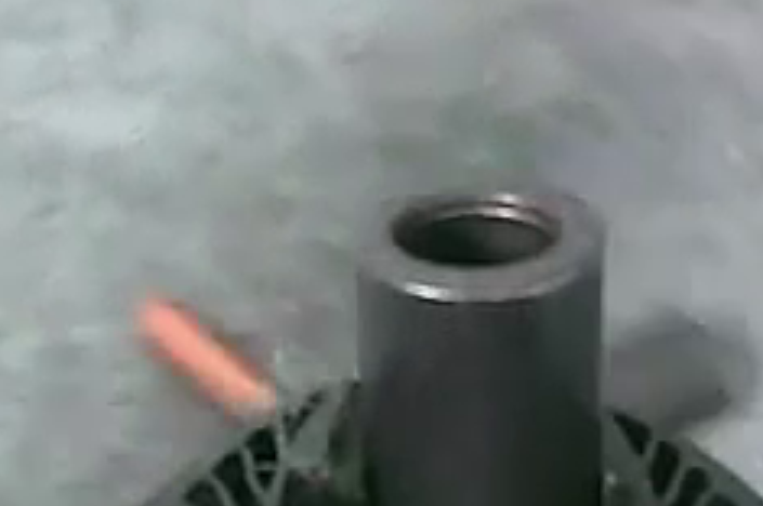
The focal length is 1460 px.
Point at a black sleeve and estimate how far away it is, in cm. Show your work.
Pixel: (475, 423)
Edges: (358, 434), (602, 434)
Apparent size = 602 - 358 = 244 px
Physical size: about 1.8 cm
Depth = focal length * physical size / apparent size = 1460 * 1.8 / 244 = 10.8 cm
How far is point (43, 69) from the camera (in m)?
0.30
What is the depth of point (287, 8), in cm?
29.5
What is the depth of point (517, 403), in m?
0.10
